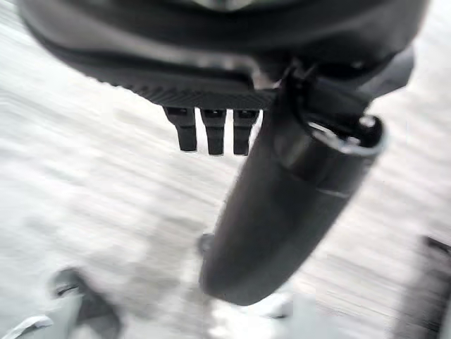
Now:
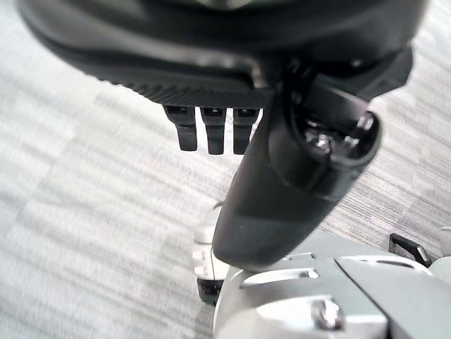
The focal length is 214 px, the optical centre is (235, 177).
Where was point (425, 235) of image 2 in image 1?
out of view
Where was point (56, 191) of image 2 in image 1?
[115, 230]
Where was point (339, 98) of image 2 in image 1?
on the gripper
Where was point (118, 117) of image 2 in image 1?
[161, 141]
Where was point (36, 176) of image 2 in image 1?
[93, 218]
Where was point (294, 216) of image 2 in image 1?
on the gripper
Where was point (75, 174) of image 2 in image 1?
[131, 209]
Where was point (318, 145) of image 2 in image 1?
moved
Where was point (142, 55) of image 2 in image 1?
on the gripper
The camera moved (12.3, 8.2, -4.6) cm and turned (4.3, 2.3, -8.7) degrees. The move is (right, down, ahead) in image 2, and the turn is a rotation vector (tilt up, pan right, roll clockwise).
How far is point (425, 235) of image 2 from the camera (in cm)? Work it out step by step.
Match in image 1: out of view, so can't triangulate
Depth ≈ 65.3 cm
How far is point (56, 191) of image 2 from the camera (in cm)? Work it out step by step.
Match in image 1: (115, 230)
Lens distortion: small
With the camera's turn undone = (115, 230) rotated by (-4.3, -2.3, 8.7) degrees = (93, 228)
Disparity in x = 93 - 56 = 37 px
Pixels from centre = 93 - 235 = -142 px
Depth = (focal length · move right - pixels from centre · move ahead) / disparity = (214 · 12.3 - (-142) · (-4.6)) / 37 = (2632.2 - 653.2) / 37 = 1979 / 37 = 53.5 cm
